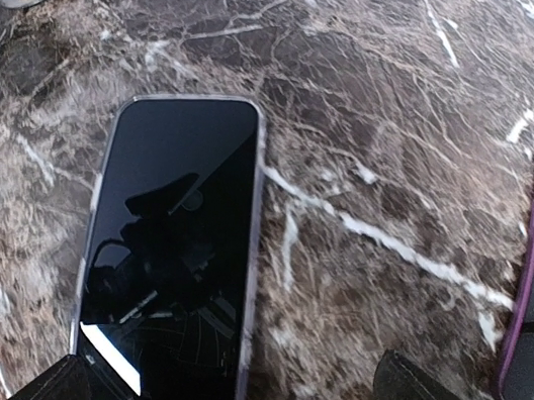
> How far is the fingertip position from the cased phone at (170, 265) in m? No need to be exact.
From the fingertips, the distance to the cased phone at (170, 265) comes to 0.06 m.
